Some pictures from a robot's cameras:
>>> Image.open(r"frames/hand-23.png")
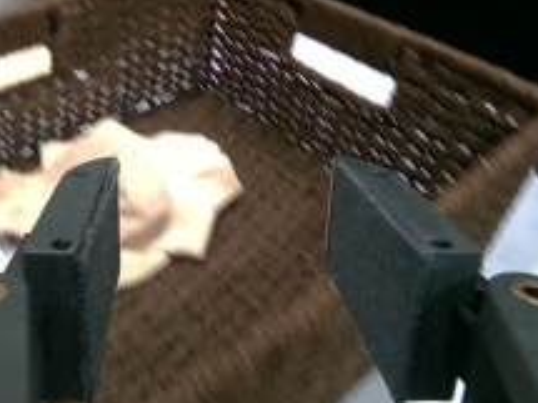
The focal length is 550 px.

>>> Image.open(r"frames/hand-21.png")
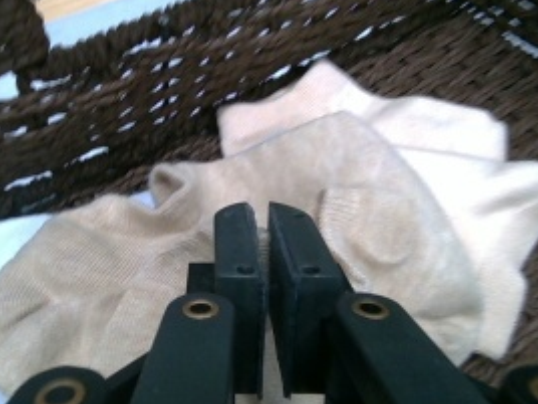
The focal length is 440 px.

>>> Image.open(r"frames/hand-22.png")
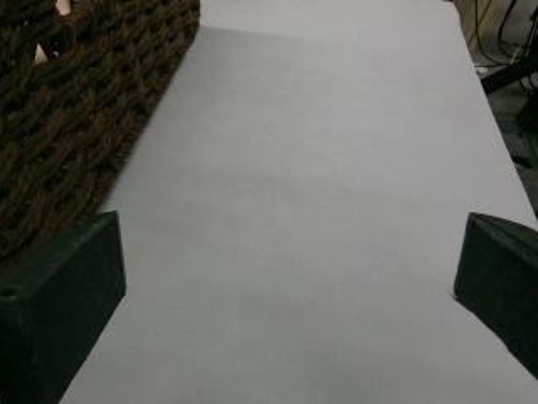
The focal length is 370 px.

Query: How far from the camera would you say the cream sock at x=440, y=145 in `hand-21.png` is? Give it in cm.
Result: 19.5
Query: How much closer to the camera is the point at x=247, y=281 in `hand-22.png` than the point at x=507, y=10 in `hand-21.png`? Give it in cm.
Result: 9.6
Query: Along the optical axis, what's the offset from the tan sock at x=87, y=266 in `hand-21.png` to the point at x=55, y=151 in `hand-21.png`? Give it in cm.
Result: 2.7
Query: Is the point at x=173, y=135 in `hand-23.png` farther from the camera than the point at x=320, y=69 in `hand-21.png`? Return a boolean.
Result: true
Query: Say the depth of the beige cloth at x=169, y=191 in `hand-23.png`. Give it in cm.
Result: 33.8
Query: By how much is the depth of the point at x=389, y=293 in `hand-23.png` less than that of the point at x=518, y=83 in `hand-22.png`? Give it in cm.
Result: 130.1
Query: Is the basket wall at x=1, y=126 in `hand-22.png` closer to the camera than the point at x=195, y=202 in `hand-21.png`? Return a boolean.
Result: true
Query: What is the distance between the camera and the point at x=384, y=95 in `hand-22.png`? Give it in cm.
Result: 24.2
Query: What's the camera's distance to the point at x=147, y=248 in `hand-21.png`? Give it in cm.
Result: 13.1
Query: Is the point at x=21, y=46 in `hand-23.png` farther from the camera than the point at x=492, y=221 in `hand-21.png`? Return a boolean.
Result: true
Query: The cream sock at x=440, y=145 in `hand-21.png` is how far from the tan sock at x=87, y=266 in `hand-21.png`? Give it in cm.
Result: 15.1
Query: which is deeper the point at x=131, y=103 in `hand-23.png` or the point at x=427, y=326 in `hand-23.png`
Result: point at x=131, y=103 in `hand-23.png`
